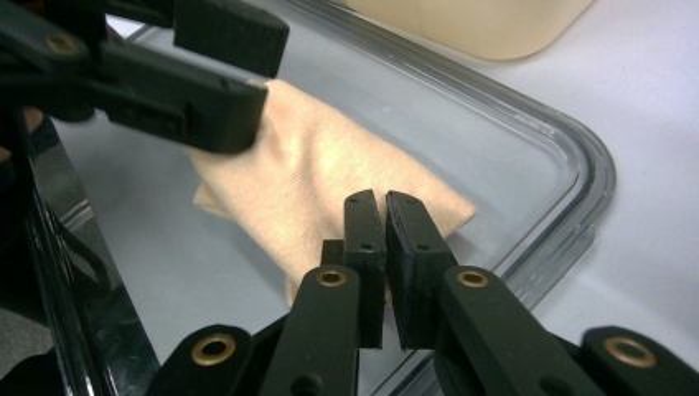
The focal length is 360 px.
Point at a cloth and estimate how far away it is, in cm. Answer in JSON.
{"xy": [277, 187], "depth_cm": 9.5}
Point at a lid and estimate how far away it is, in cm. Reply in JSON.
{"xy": [515, 154], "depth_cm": 13.7}
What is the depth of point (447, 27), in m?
0.165
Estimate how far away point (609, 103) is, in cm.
14.1
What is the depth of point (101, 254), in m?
0.162
